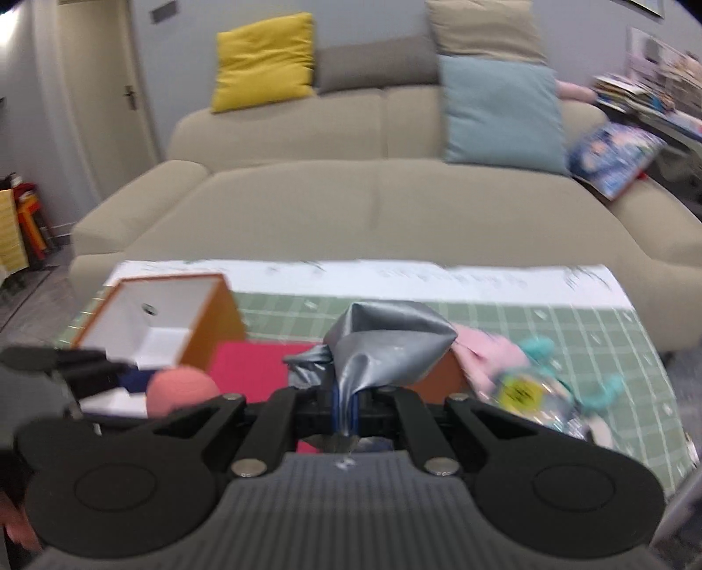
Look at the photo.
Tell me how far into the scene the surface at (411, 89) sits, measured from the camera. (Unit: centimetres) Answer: Depth: 102.2 cm.
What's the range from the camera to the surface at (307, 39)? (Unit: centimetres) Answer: 103.6 cm or so.
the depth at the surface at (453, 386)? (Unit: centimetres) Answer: The surface at (453, 386) sits about 37.1 cm away.
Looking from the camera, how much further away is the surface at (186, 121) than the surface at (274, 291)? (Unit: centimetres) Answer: The gap is 65.5 cm.
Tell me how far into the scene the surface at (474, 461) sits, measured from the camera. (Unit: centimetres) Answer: Somewhere near 6.3 cm.
